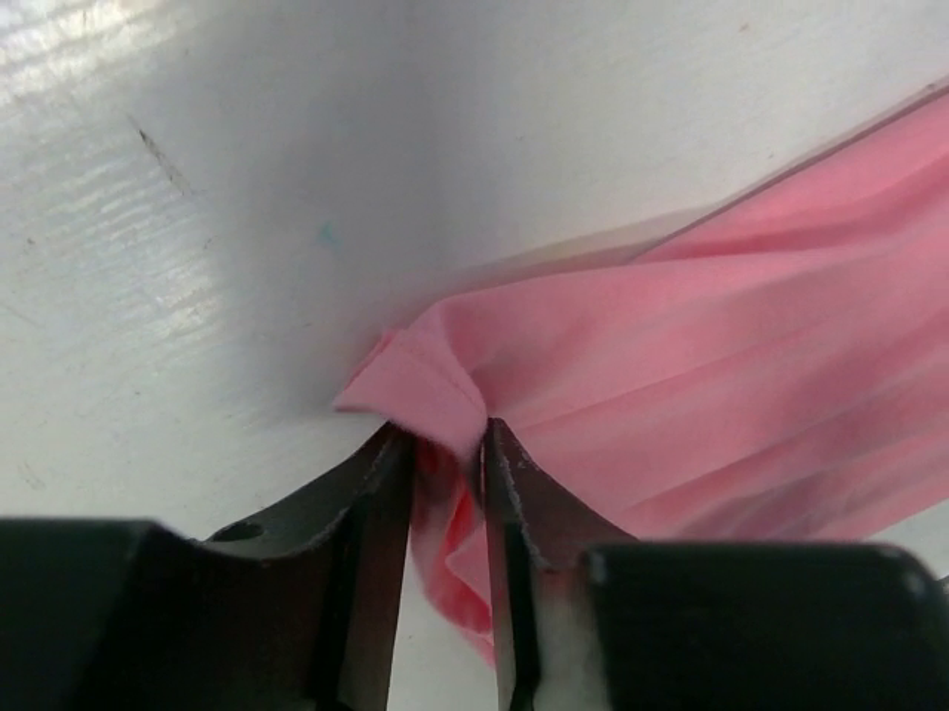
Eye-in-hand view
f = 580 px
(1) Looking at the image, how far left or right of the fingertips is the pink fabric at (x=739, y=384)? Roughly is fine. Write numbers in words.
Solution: eighty-nine millimetres to the right
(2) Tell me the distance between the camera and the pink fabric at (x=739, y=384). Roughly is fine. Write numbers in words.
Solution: one hundred eighty millimetres
